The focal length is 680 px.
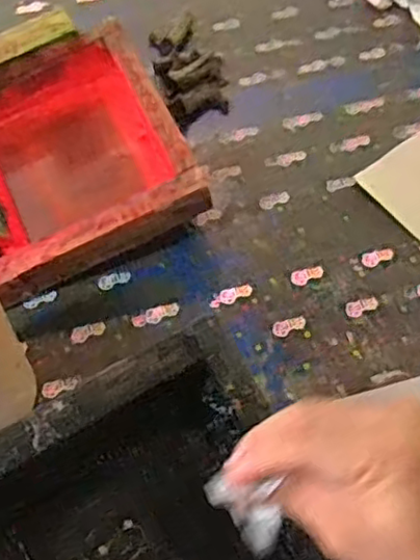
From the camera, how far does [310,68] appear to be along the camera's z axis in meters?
0.848

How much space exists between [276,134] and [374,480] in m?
0.571

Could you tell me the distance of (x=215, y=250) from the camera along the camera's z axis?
0.706m

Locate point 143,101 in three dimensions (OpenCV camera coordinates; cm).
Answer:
(-6.7, -17.7, 72.3)

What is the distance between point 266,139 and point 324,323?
0.783ft

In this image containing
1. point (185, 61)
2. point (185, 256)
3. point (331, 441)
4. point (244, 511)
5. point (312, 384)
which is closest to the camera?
point (331, 441)

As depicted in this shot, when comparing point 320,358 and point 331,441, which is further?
point 320,358

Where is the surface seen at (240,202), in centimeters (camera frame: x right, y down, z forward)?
(3.2, -8.0, 74.2)

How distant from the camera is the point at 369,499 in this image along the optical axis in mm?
280

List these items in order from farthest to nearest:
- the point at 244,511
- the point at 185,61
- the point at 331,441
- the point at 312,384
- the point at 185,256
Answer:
1. the point at 185,61
2. the point at 185,256
3. the point at 312,384
4. the point at 244,511
5. the point at 331,441

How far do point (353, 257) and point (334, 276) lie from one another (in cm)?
3.4

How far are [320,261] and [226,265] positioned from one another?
9.6 cm

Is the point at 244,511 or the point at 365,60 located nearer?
the point at 244,511

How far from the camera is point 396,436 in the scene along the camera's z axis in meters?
0.282

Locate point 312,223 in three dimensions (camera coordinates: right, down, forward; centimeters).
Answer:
(10.7, -5.7, 73.1)

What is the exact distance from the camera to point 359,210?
2.429 ft

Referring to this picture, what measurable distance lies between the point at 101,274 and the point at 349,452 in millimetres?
449

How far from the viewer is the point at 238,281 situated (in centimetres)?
68.5

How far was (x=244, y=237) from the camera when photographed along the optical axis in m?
0.716

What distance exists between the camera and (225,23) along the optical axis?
2.908 feet

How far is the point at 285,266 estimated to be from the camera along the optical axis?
0.699 metres

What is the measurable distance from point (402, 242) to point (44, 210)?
370 millimetres

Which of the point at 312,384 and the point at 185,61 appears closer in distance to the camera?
the point at 312,384
